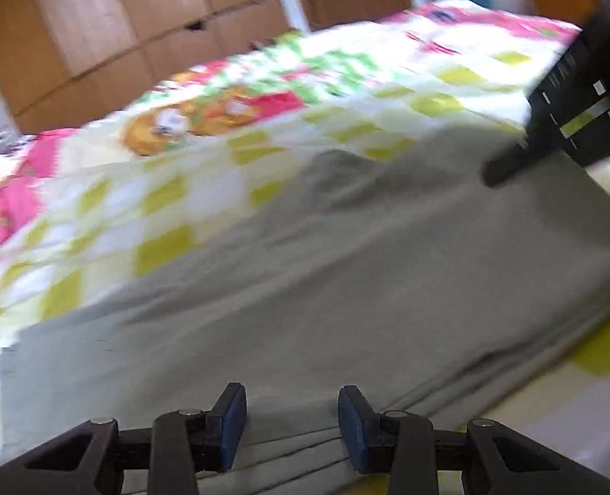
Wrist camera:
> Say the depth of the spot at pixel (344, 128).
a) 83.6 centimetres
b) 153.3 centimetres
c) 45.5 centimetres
c)
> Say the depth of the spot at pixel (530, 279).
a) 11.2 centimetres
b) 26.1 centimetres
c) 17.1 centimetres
c)
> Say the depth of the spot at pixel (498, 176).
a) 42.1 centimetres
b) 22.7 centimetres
b)
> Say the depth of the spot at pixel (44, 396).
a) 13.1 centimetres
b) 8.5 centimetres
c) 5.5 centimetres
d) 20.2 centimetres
d)
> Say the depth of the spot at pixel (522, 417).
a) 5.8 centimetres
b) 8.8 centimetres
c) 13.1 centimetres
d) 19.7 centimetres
c)
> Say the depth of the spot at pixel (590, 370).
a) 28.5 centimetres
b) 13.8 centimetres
b)
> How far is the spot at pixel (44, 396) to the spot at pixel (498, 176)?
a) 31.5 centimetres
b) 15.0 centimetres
a)
